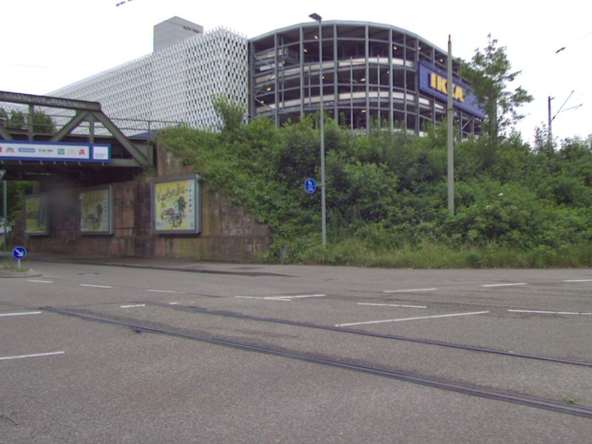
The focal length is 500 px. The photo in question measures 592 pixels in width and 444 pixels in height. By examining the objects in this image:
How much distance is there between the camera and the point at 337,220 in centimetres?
2170

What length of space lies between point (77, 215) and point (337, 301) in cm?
2665

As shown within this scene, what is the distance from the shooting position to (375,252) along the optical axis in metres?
19.6

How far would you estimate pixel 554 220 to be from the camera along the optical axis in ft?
69.4

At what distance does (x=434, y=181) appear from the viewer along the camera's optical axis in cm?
2465

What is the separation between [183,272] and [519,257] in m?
13.3

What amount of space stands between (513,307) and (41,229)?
35018 mm

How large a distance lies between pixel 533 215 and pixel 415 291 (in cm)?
1038

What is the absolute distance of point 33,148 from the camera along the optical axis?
2780 cm

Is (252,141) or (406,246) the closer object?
(406,246)

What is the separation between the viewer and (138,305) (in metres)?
10.9

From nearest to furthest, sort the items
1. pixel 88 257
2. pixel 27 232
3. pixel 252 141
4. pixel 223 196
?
pixel 223 196 < pixel 252 141 < pixel 88 257 < pixel 27 232

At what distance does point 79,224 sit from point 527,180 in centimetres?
2689

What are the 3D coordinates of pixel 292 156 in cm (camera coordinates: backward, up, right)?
(-2430, 310, -12)

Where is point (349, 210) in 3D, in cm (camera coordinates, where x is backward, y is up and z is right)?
(-2205, 50, 242)

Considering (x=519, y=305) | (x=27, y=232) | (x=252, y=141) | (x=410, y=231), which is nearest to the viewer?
(x=519, y=305)

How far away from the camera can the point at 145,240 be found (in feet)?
92.6

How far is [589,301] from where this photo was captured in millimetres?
9402

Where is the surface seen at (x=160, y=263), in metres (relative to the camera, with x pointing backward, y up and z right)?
(-27.07, -2.13, -7.03)

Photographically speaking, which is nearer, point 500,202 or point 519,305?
point 519,305

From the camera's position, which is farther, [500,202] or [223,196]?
[223,196]

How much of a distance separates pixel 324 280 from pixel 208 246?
9.50m

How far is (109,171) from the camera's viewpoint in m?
28.9
